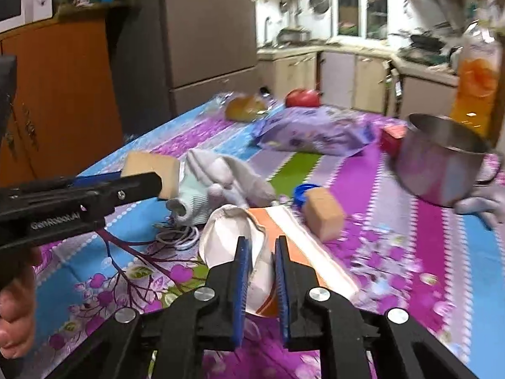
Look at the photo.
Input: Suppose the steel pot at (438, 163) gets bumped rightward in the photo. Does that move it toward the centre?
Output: no
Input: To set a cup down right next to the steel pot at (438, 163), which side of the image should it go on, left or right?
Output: right
